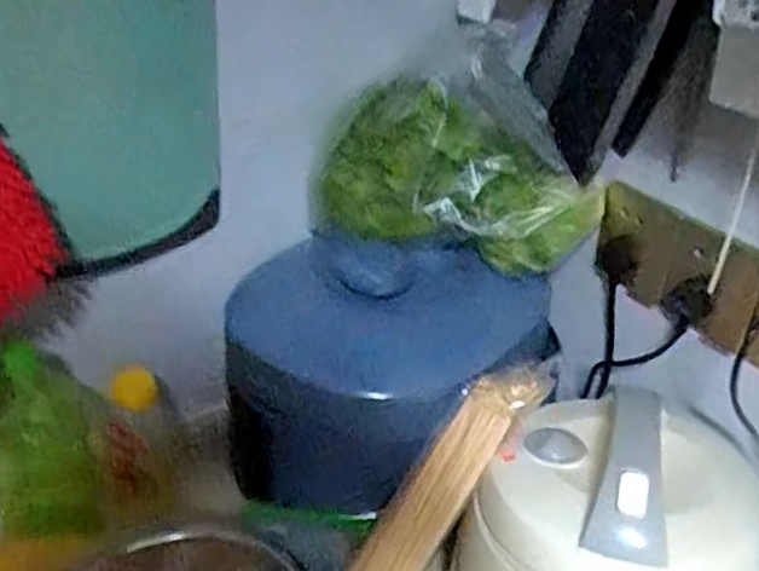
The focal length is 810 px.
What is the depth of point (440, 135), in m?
0.722
